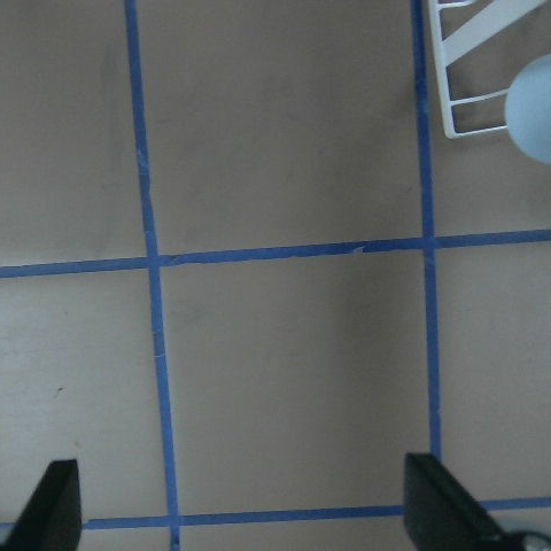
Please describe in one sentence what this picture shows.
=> The picture shows a plain brownish-grey surface marked with a grid of blue lines, with part of a white rack-like object and a pale blue round object at the upper right and dark gripper fingers at the lower edge.
You're looking through the wrist camera. How would you move to aim straight at the cup located at (536, 109)?
=> 22.2 centimetres to the right and 14.9 centimetres up
How far ahead of the fingertips, along the gripper's axis, is the cup located at (536, 109)?
=> around 22.7 centimetres
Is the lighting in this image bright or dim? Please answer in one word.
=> Dim
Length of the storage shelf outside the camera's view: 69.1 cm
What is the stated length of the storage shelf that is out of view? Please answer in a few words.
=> 69.1 cm
